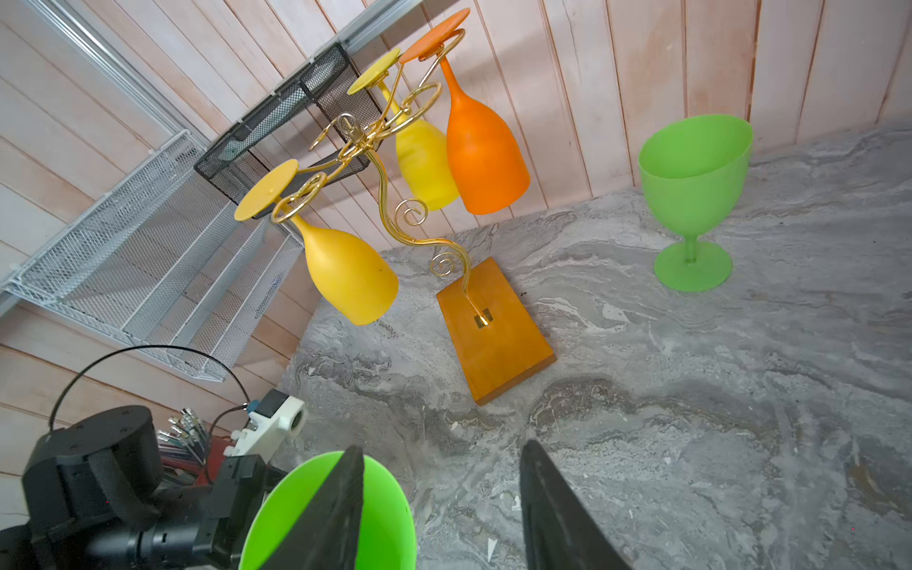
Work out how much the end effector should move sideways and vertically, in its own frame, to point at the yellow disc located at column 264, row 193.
It's 16.8 centimeters left and 2.2 centimeters up in the gripper's frame.
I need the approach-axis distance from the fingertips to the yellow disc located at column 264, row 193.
About 24.4 centimeters, forward only.
